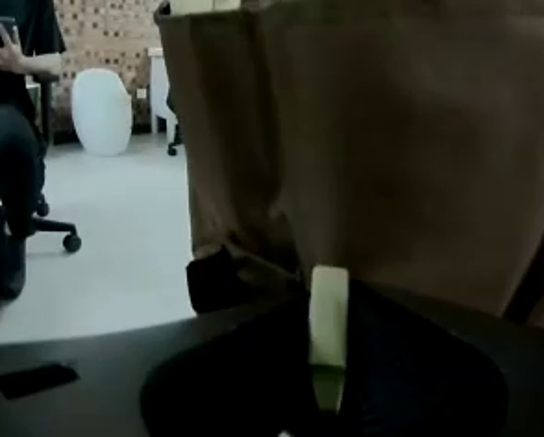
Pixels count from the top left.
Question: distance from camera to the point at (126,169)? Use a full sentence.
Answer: The camera sees the point at (126,169) at a depth of 192.2 cm.

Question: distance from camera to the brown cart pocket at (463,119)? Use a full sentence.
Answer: The camera sees the brown cart pocket at (463,119) at a depth of 5.4 cm.

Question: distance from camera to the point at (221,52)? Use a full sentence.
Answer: The camera sees the point at (221,52) at a depth of 13.1 cm.

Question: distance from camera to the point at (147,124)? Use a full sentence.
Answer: The camera sees the point at (147,124) at a depth of 283.5 cm.

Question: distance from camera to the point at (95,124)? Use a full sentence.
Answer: The camera sees the point at (95,124) at a depth of 199.4 cm.

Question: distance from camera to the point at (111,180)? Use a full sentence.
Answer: The camera sees the point at (111,180) at a depth of 173.8 cm.

